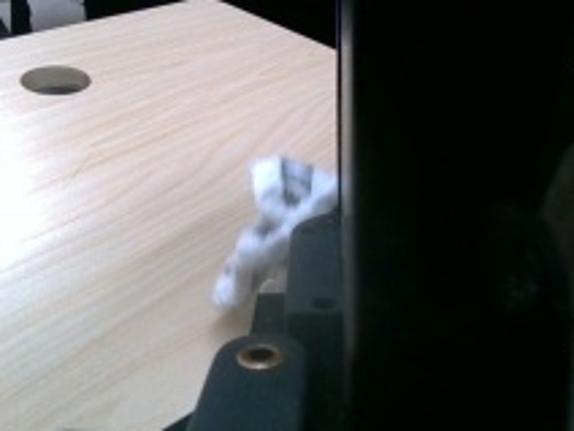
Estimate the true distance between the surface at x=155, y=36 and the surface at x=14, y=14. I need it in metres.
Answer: 0.633 metres
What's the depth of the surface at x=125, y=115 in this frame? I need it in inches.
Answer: 17.0 inches
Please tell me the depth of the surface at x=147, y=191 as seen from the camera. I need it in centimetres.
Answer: 36.2 centimetres
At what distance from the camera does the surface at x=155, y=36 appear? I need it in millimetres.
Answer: 553 millimetres
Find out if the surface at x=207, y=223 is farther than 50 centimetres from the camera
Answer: No
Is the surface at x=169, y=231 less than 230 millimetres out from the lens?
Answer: No
